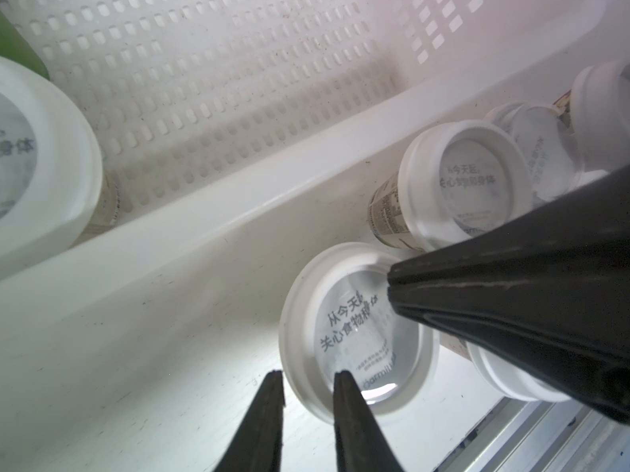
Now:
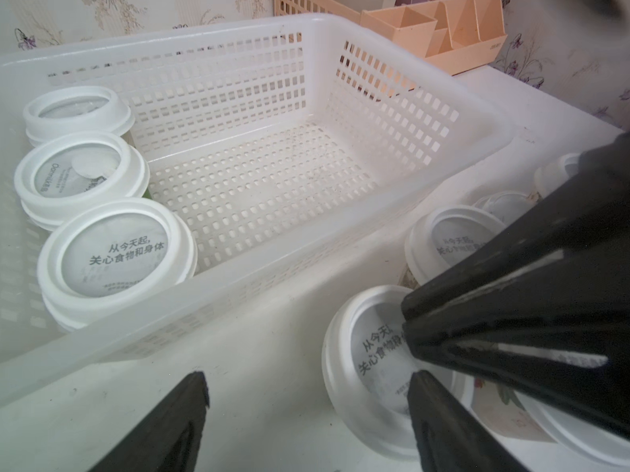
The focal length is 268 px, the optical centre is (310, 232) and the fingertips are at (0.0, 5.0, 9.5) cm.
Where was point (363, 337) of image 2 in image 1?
[329, 307]
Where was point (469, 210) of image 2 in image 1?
[491, 131]
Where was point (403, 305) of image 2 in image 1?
[388, 275]
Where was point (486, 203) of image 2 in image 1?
[512, 115]
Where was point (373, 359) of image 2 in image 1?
[337, 336]
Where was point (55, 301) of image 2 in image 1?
out of view
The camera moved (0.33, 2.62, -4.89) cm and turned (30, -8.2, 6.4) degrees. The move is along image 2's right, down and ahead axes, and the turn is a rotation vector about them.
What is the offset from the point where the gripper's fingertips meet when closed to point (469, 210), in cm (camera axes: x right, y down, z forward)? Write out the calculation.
Match in image 1: (491, 131)
Lens distortion: small
Without the rotation = (491, 131) rotated by (-30, 8.2, -6.4) degrees = (531, 251)
Parallax in x = 531 - 469 = 62 px
Pixels from centre = 531 - 310 = 221 px
Depth = (focal length * move right - pixels from centre * move ahead) / parallax = (268 * 0.33 - 221 * (-4.89)) / 62 = (88.44 - (-1080.69)) / 62 = 1169.13 / 62 = 18.9 cm
Right of the camera = (x - centre x) * depth / focal length = (469 - 310) * 18.9 / 268 = 11.2 cm
Down from the camera = (y - centre y) * depth / focal length = (210 - 232) * 18.9 / 268 = -1.6 cm
From the fingertips = (right, down, depth) - fingertips = (11.2, -1.6, 18.9) - (0.0, 5.0, 9.5) = (11.2, -6.6, 9.4) cm
Would closing now pinch that exact spot? no
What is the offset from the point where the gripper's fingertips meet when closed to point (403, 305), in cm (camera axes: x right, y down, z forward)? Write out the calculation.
Match in image 1: (388, 275)
Lens distortion: small
Without the rotation = (388, 275) rotated by (-30, 8.2, -6.4) degrees = (476, 443)
Parallax in y = 443 - 305 = 138 px
Pixels from centre = 443 - 232 = 211 px
Depth = (focal length * move down - pixels from centre * move ahead) / parallax = (268 * 2.62 - 211 * (-4.89)) / 138 = (702.16 - (-1031.79)) / 138 = 1733.95 / 138 = 12.6 cm
Right of the camera: about 4.4 cm
Down from the camera: about 3.2 cm
From the fingertips = (right, down, depth) - fingertips = (4.4, 3.2, 12.6) - (0.0, 5.0, 9.5) = (4.4, -1.8, 3.1) cm
Would closing now pinch that exact spot? no
